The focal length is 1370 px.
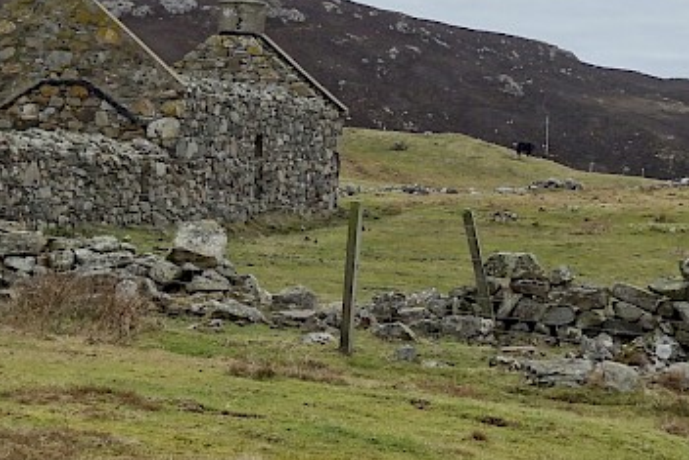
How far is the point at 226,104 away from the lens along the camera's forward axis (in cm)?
4032

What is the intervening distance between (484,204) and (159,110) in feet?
48.9

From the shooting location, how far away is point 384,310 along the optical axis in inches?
855

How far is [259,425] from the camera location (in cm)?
1277

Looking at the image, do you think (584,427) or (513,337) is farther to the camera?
(513,337)

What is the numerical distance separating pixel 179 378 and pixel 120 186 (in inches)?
774

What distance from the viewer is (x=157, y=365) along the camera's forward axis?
16.1 metres

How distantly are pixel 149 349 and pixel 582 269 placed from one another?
55.1 ft

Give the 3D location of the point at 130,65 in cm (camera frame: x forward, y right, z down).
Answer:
(3723, -580, -445)

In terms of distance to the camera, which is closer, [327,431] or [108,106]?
[327,431]

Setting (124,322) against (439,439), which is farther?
(124,322)

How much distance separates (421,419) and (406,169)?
60.9 m

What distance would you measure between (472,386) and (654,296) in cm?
462

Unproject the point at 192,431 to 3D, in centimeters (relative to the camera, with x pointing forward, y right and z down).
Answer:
(1223, -133, 177)

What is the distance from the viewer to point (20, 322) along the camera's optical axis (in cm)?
1826

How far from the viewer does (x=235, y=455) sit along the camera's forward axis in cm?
1140

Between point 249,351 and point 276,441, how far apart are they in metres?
5.74

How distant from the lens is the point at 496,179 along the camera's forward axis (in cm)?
7579

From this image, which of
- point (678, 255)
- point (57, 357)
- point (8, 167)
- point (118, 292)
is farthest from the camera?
point (678, 255)

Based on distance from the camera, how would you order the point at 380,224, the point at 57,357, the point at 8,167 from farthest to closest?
the point at 380,224 → the point at 8,167 → the point at 57,357

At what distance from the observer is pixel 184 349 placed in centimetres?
1777

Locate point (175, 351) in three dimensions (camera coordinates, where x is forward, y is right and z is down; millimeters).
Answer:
(17599, -2149, 1539)

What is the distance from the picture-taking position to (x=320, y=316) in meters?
20.7
